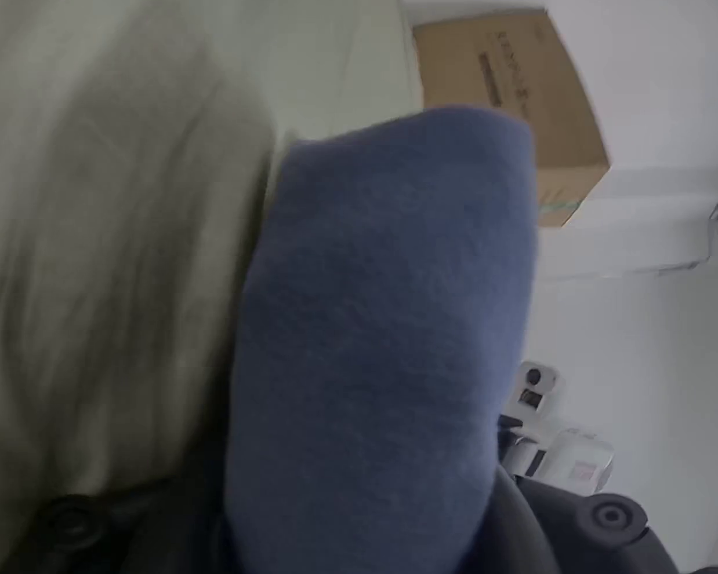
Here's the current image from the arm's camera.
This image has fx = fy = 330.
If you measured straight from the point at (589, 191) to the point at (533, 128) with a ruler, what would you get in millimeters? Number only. 291
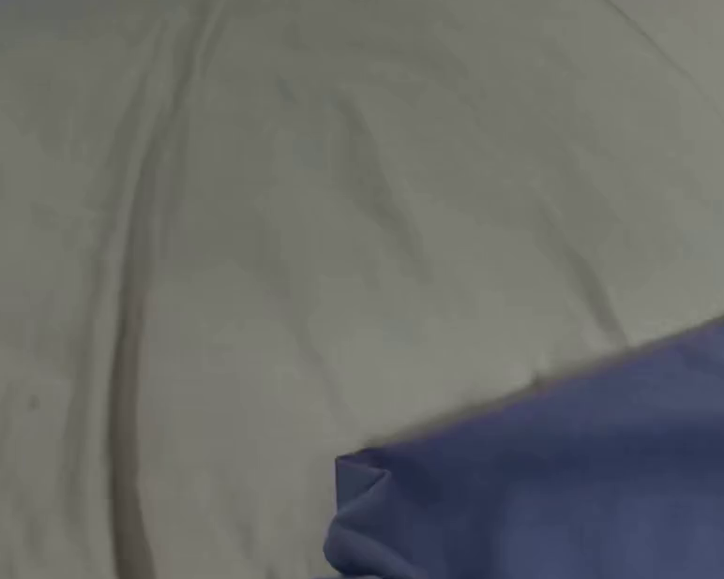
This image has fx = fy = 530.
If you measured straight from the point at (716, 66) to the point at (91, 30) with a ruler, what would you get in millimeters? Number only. 431
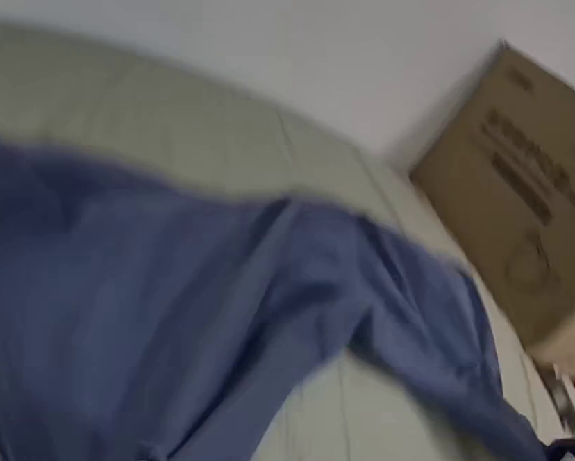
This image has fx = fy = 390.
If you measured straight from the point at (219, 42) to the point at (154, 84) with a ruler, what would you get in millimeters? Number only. 344
